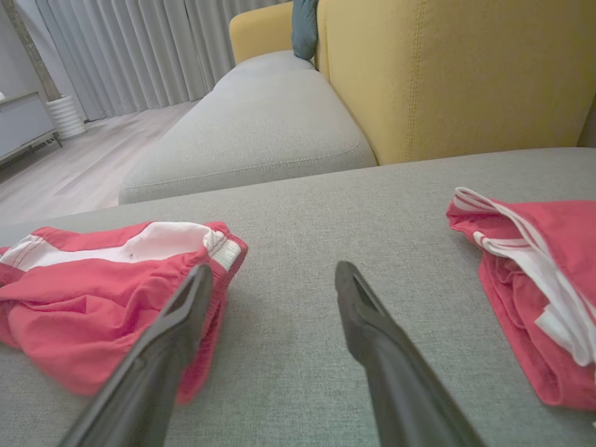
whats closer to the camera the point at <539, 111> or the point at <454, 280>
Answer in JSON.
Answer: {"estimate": "point at <454, 280>"}
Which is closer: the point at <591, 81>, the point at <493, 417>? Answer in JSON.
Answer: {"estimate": "point at <493, 417>"}
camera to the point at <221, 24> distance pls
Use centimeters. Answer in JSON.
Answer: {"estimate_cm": 324.3}
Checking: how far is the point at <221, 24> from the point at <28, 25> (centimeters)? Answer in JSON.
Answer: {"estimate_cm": 192.9}
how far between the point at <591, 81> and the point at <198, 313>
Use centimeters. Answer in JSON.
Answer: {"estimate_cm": 65.9}
